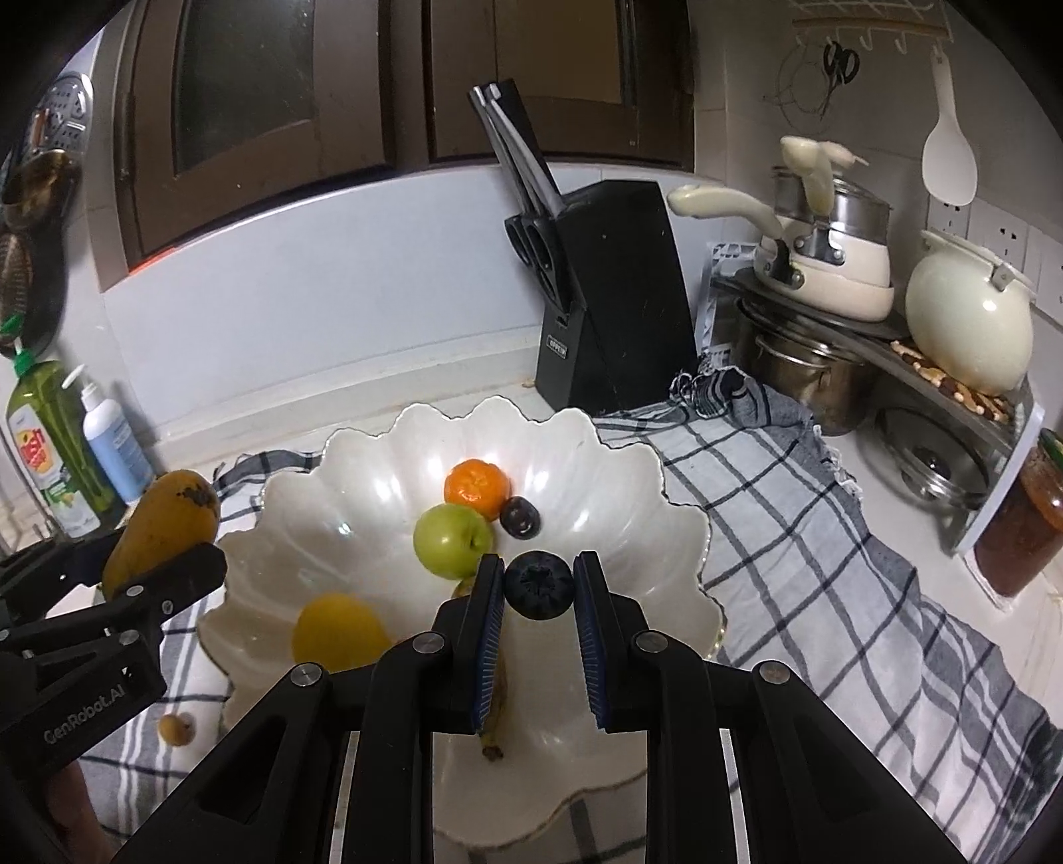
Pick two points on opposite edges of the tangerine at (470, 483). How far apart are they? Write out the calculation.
True span ≈ 4.6 cm
Endpoints: (447, 473), (507, 500)
Apparent span = √((507 - 447)² + (500 - 473)²) = 66 px
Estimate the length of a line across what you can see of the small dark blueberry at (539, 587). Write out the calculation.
True span ≈ 2.1 cm
Endpoints: (539, 550), (539, 621)
Apparent span = 621 - 550 = 71 px
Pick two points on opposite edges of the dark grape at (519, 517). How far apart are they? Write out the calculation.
True span ≈ 3.0 cm
Endpoints: (505, 503), (536, 535)
Apparent span = √((536 - 505)² + (535 - 503)²) = 45 px
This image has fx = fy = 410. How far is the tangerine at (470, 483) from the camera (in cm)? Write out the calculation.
Distance = focal length × true span / apparent span = 410 × 4.6 / 66 = 28.6 cm
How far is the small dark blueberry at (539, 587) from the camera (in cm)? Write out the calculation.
Distance = focal length × true span / apparent span = 410 × 2.1 / 71 = 12.1 cm
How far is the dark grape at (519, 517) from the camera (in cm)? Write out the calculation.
Distance = focal length × true span / apparent span = 410 × 3.0 / 45 = 27.3 cm
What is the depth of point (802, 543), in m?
0.262
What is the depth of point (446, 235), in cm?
36.5
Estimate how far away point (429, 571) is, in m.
0.244
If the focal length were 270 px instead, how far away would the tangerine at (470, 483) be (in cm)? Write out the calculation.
Distance = focal length × true span / apparent span = 270 × 4.6 / 66 = 18.8 cm
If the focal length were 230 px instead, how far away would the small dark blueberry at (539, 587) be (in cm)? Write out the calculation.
Distance = focal length × true span / apparent span = 230 × 2.1 / 71 = 6.8 cm
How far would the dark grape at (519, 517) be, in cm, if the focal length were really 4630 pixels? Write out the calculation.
Distance = focal length × true span / apparent span = 4630 × 3.0 / 45 = 308.7 cm
